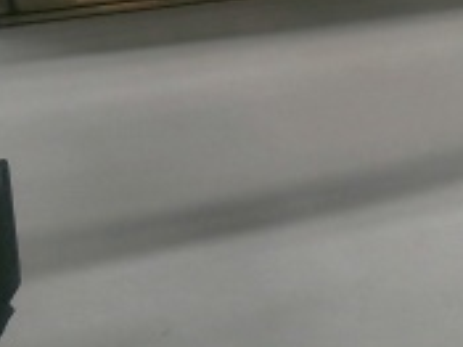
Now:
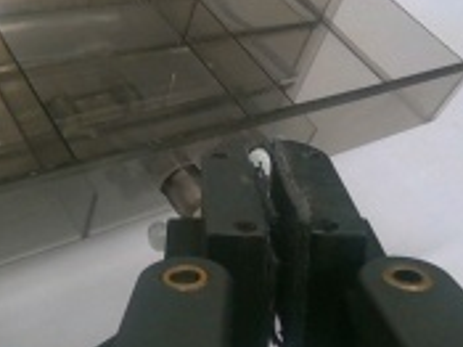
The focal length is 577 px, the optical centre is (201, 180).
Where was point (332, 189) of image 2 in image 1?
on the gripper
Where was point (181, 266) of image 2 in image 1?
on the gripper
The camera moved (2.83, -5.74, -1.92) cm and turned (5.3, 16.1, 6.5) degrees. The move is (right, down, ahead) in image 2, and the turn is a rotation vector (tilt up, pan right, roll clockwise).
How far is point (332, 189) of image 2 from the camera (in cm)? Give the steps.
Match in image 1: it moves with the camera, so can't triangulate
Depth by eye ≈ 9.3 cm
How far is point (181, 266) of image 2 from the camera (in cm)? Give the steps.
Match in image 1: it moves with the camera, so can't triangulate
Depth by eye ≈ 7.7 cm
